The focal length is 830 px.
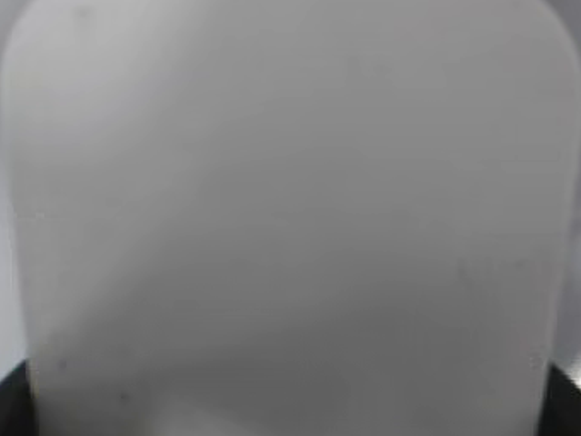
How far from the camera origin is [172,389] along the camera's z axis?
0.095 meters

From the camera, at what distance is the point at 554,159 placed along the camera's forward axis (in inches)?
3.50

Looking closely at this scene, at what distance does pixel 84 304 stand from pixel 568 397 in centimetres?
5.8

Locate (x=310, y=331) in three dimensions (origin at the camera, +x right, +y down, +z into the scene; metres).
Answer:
(0.002, 0.013, 0.093)

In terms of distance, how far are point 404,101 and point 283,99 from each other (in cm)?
1.2

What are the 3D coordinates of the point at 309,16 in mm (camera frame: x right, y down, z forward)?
(2, -20, 84)

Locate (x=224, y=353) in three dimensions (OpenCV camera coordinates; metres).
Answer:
(-0.007, 0.015, 0.094)

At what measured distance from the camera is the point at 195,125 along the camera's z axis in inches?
3.43

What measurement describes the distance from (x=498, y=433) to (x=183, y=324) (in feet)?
0.128

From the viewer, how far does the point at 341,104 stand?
8.6 cm

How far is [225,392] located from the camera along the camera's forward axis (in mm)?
95

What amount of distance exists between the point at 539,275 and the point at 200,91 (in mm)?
42

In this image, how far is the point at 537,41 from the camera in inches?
3.37

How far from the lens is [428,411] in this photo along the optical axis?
0.317ft

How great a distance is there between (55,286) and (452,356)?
0.148 feet

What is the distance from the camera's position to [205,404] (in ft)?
0.314

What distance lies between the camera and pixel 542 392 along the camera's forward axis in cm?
10.1
